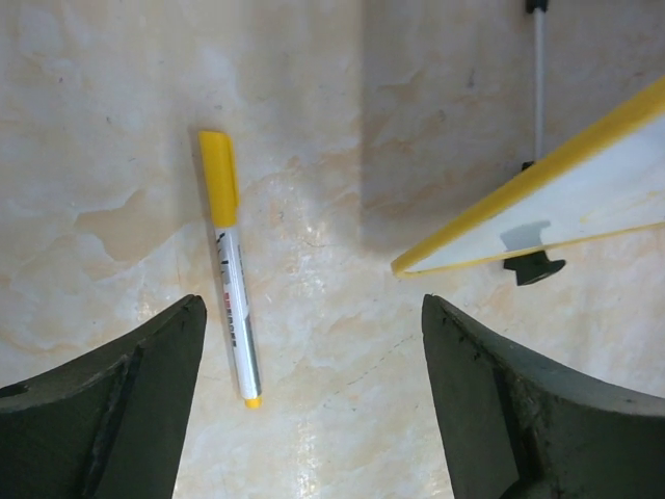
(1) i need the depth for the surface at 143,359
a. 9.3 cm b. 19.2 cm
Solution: a.
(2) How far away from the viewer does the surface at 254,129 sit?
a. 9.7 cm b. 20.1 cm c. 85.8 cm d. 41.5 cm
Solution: b.
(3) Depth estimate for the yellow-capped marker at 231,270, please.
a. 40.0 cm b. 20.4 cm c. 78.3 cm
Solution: b.
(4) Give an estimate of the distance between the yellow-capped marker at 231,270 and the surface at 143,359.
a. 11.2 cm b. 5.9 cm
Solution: a.
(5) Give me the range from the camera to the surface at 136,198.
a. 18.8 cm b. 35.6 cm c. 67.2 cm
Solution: a.
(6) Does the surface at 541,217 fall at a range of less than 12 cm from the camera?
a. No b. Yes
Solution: a.
